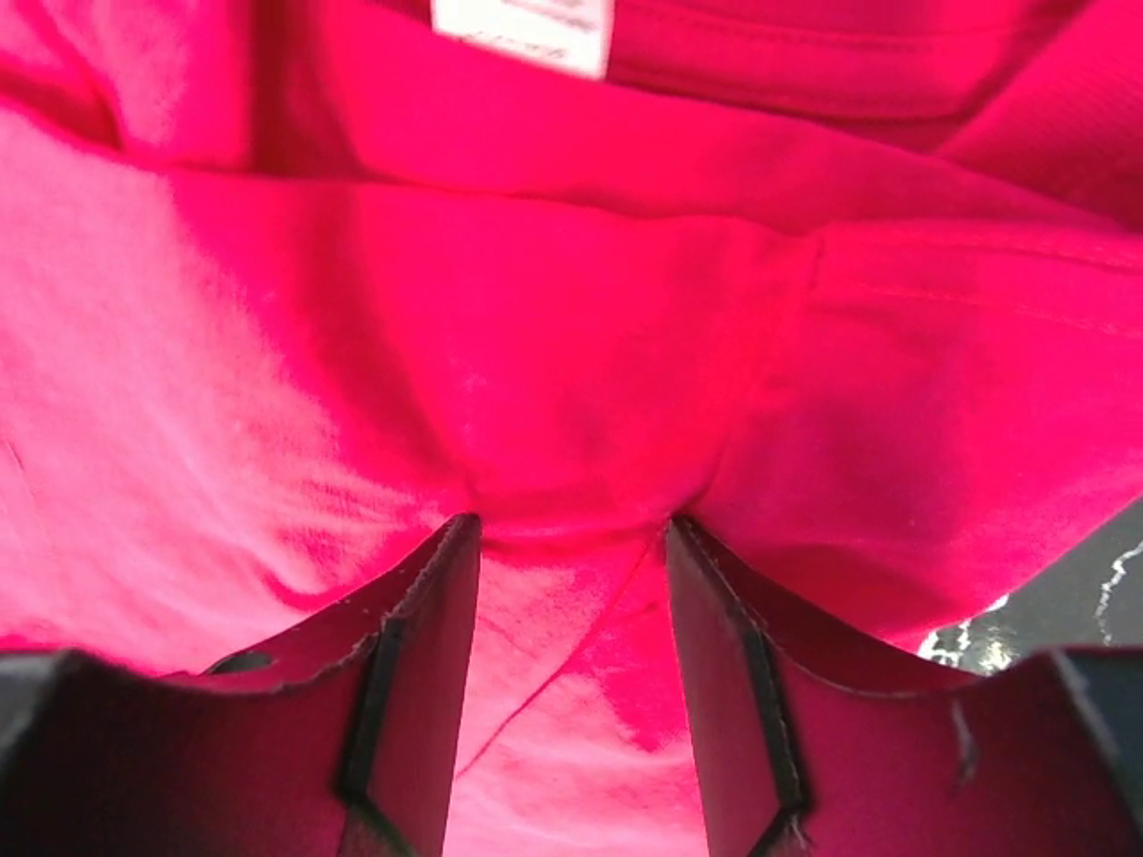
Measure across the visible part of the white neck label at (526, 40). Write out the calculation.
Actual size ~ 2.2 cm
Edge pixels: (463, 40), (609, 40)
Size in the image = 609 - 463 = 146 px
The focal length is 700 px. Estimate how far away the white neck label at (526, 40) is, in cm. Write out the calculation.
Distance from the camera = focal length * actual size / size in the image = 700 * 2.2 / 146 = 10.5 cm
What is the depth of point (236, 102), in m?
0.114
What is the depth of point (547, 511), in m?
0.144
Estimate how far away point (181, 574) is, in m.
0.170
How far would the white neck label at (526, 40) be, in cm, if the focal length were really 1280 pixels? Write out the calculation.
Distance from the camera = focal length * actual size / size in the image = 1280 * 2.2 / 146 = 19.3 cm
